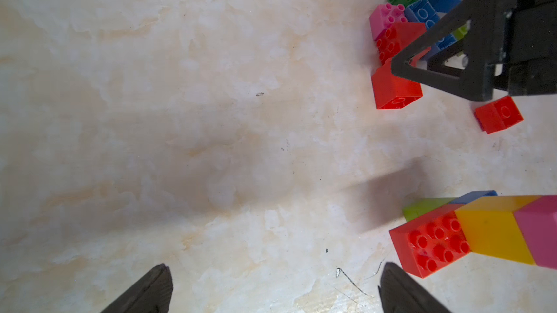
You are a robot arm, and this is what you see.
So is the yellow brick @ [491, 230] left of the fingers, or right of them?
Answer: Right.
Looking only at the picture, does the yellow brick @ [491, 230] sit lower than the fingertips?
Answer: No.
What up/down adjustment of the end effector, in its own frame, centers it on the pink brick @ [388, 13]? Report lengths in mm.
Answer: Up 108 mm.
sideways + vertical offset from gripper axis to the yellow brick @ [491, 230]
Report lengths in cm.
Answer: Right 15.1 cm, then down 2.5 cm.
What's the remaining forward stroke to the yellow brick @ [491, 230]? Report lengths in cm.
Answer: 5.0 cm.
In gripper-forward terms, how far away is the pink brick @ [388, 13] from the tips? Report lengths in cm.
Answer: 23.4 cm.
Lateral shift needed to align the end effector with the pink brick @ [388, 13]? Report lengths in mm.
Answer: Right 135 mm.
